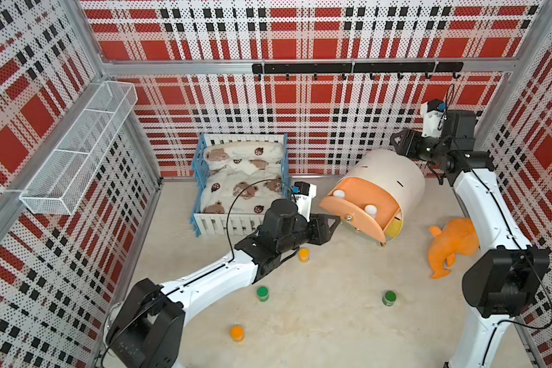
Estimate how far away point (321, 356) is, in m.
0.825
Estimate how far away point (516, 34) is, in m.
0.871
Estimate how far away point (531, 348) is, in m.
0.873
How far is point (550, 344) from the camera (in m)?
0.834
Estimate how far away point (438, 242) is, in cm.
100.0
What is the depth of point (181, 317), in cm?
44.1
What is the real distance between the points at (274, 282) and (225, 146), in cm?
47.8
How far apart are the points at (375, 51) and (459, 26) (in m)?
0.221
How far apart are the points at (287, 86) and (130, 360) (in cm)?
83.2
